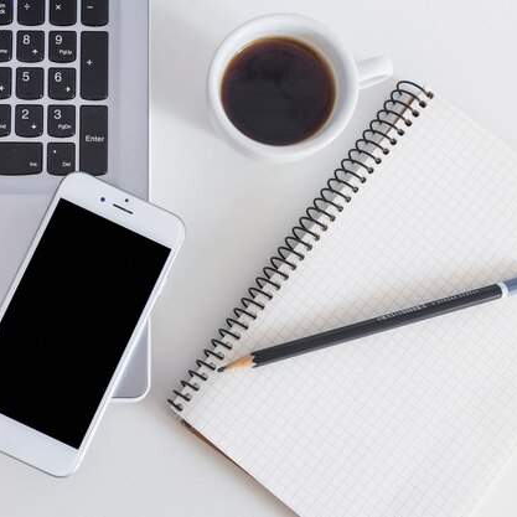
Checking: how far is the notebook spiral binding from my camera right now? It's about 60.9 centimetres away.
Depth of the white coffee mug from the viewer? About 57.3 centimetres from the camera.
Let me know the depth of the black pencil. 59.0 centimetres or so.
